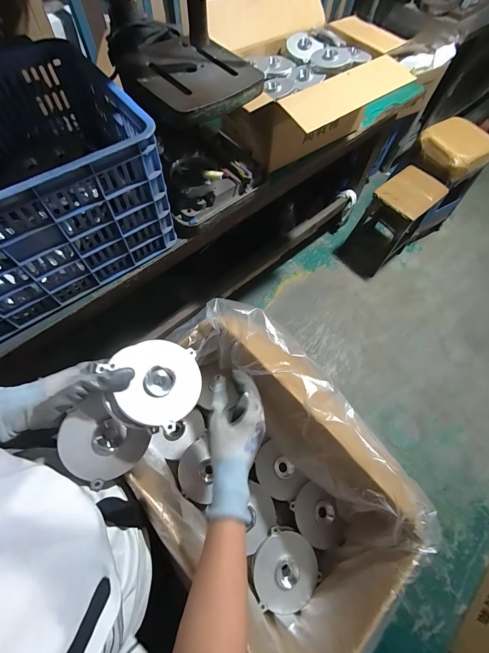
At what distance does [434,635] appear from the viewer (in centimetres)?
100.1

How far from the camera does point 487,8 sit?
1405mm

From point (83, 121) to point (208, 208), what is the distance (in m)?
0.457

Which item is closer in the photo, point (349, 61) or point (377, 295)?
point (349, 61)

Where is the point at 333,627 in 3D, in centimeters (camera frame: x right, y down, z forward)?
(12.1, 41.0, 38.7)

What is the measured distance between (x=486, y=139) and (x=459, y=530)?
1671 millimetres

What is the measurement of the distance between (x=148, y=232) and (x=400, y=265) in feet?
5.042

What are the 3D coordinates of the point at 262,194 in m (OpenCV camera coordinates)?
(0.056, -0.417, 0.896)

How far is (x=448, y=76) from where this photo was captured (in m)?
1.587

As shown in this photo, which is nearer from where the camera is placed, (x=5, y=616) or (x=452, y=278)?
(x=5, y=616)

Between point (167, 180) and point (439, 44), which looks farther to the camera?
point (439, 44)

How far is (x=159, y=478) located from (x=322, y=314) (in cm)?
125.7

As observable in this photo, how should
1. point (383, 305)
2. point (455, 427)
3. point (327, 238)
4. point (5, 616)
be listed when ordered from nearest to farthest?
1. point (5, 616)
2. point (455, 427)
3. point (383, 305)
4. point (327, 238)

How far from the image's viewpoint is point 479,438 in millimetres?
1284

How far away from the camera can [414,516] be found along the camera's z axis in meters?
0.381

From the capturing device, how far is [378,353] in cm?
144.0

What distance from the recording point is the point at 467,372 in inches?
55.92

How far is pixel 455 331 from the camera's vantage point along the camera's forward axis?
1.505 meters

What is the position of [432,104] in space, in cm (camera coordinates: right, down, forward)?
(115.6, -136.6, 175.0)

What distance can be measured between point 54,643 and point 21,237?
56.1cm

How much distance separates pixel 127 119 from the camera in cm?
58.8

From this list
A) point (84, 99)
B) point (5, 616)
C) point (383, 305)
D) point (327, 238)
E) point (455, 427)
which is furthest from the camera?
point (327, 238)

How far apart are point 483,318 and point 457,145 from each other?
87.9 centimetres
